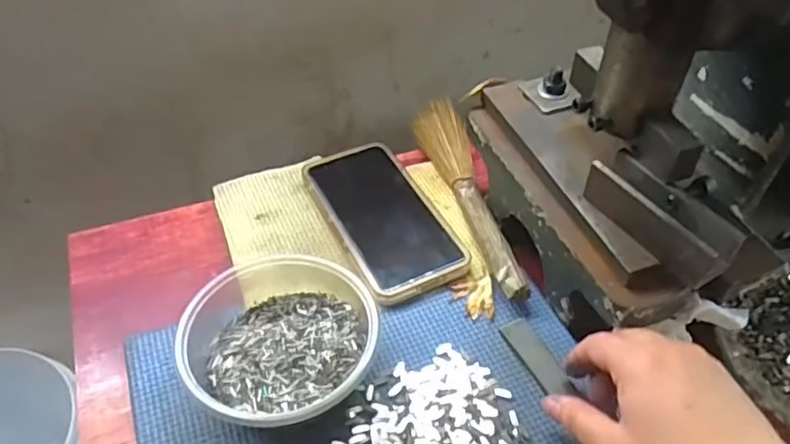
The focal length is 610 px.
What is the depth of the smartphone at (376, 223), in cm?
47.3
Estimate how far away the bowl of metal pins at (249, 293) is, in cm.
37.7
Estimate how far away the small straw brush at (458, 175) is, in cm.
48.8
